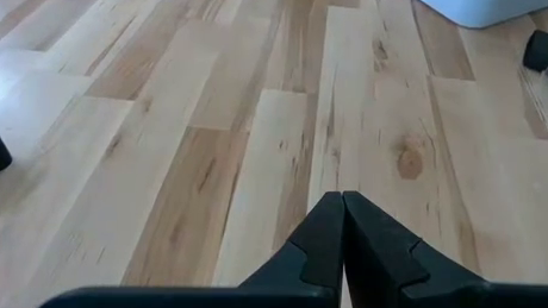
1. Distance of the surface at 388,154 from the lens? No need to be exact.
It's 26 centimetres away.
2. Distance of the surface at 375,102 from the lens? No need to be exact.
It's 29 centimetres away.
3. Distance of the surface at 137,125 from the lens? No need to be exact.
It's 27 centimetres away.
